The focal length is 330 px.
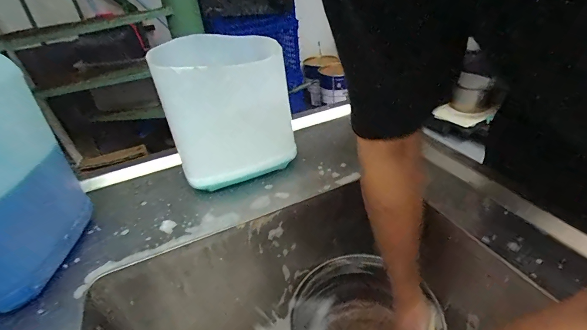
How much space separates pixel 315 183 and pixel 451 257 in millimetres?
243

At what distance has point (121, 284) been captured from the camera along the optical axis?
1.474ft

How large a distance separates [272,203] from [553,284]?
13.99 inches

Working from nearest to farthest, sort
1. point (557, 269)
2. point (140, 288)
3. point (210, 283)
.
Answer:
point (557, 269)
point (140, 288)
point (210, 283)

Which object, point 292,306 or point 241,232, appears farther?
point 292,306

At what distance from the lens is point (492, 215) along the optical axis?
1.360ft

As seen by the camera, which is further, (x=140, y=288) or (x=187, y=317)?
(x=187, y=317)

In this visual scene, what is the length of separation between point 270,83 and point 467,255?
0.402 metres

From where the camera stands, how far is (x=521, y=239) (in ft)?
1.282

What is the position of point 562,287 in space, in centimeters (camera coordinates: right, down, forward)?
(28.5, 12.9, 35.0)

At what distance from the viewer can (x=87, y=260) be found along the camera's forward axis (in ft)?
1.487

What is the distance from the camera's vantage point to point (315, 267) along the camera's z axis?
1.976 feet

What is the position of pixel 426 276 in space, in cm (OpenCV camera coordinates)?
(21.2, 17.8, 52.8)

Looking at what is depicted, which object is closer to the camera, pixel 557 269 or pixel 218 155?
pixel 557 269

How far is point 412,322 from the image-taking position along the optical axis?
1.664 ft

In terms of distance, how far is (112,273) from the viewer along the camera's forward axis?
435mm

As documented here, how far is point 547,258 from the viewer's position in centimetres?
36.9

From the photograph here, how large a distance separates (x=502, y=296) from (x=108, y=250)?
0.560m

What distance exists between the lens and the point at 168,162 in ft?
2.104

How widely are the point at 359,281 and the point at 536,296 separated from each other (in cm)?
30.3

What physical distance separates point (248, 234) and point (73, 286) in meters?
0.231

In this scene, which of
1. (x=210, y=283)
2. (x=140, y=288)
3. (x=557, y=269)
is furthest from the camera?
(x=210, y=283)

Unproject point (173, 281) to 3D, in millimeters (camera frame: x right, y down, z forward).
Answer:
(-178, 172, 489)
